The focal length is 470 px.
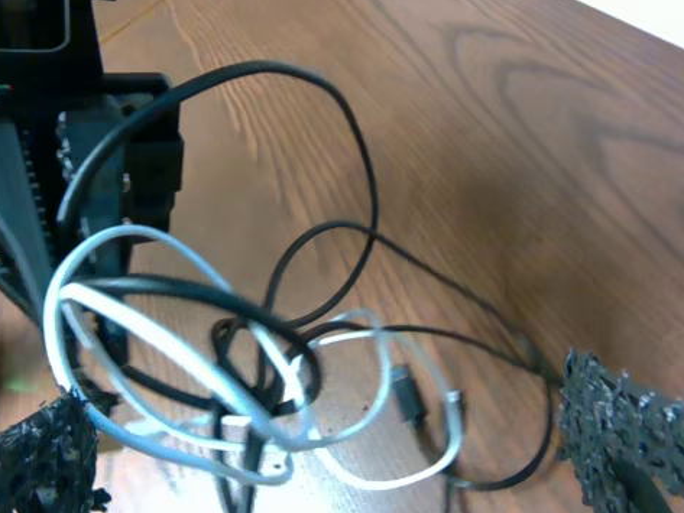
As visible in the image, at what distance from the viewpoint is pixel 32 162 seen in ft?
0.486

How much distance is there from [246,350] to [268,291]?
0.184 feet

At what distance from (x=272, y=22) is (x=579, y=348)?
561 millimetres

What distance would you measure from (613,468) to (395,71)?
0.488m

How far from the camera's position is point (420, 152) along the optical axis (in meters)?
0.440

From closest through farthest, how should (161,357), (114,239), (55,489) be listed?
(55,489) < (114,239) < (161,357)

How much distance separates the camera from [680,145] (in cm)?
36.1

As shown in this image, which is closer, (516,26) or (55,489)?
(55,489)

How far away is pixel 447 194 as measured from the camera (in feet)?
1.336

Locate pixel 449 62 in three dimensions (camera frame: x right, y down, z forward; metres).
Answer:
(0.109, -0.198, 0.485)

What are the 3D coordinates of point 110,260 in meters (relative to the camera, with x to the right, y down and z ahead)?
(-0.067, 0.001, 0.131)

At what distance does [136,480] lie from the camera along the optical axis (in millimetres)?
372

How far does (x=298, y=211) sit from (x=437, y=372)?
204 millimetres

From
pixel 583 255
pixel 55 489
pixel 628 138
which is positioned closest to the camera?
pixel 55 489

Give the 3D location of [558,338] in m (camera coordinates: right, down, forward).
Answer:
(0.144, 0.055, 0.322)

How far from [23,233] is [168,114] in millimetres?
74

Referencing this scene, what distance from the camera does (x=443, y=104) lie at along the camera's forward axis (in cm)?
45.9

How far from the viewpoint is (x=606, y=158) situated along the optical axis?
0.375 m

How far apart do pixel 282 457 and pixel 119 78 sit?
0.279 metres

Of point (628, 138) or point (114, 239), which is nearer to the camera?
point (114, 239)

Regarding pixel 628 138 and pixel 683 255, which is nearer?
pixel 683 255

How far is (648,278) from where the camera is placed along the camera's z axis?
12.70 inches

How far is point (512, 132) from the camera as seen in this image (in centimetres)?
41.6
